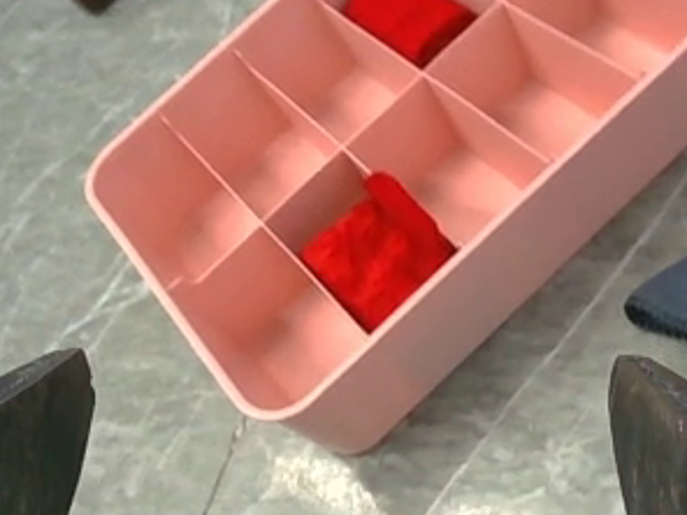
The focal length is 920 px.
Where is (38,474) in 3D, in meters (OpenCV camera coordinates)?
(-0.043, 0.030, 0.129)

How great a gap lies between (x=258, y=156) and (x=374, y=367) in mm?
230

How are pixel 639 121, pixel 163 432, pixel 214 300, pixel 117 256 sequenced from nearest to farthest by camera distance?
pixel 639 121 < pixel 214 300 < pixel 163 432 < pixel 117 256

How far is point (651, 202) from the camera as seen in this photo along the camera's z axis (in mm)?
470

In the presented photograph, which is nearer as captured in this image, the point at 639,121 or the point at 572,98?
the point at 639,121

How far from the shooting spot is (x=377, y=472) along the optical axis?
0.461 metres

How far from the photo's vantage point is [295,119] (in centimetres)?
56.4

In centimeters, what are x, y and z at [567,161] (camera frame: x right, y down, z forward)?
(10.0, -4.3, 40.4)

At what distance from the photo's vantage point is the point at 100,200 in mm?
532

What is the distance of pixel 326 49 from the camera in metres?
0.582

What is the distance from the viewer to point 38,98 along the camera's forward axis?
762mm

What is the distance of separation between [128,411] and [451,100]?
26.5 centimetres

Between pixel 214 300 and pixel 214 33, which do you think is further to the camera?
pixel 214 33

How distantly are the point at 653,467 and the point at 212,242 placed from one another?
478 millimetres

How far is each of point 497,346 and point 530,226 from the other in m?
0.077

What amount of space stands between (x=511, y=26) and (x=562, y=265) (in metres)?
0.137

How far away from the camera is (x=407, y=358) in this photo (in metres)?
0.424

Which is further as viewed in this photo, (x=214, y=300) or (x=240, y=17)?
(x=240, y=17)

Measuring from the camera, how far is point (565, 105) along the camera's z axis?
51.8cm

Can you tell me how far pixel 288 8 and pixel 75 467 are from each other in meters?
0.450

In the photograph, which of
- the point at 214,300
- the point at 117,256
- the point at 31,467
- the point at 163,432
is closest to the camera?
the point at 31,467

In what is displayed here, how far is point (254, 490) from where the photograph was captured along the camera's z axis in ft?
1.596

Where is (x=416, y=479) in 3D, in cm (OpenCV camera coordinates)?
(3.6, 10.9, 45.0)
